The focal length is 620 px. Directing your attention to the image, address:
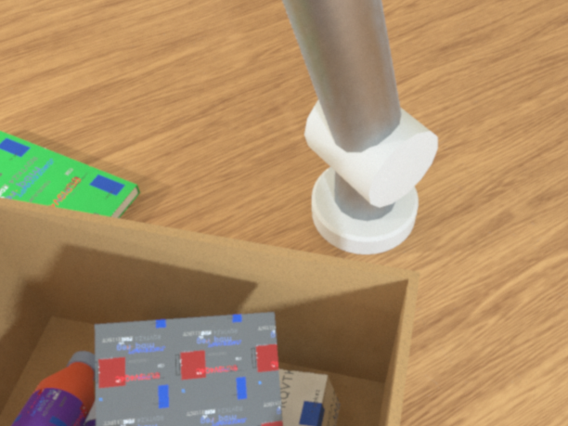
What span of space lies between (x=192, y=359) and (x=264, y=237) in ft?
1.02

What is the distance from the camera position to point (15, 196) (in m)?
0.81

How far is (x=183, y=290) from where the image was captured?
0.59 metres

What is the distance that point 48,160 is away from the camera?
33.49 inches

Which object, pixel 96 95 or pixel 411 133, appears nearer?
pixel 411 133

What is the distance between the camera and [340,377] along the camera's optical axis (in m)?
0.66

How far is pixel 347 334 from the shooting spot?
1.921 feet

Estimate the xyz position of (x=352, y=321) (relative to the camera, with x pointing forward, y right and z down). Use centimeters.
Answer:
(56.2, 6.2, 9.9)

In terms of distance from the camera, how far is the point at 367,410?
0.64m

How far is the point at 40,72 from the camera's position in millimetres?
986

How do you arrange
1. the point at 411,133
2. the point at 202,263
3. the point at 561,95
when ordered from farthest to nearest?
the point at 561,95, the point at 411,133, the point at 202,263

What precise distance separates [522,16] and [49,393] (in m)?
0.91

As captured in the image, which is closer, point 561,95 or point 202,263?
point 202,263

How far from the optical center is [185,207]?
0.81 metres

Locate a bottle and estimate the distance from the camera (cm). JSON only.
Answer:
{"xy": [59, 401], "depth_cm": 54.5}

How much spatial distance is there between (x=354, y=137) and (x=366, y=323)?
184mm

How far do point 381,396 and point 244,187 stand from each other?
13.02 inches

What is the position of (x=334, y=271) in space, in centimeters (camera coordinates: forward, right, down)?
(50.1, 4.1, 4.7)
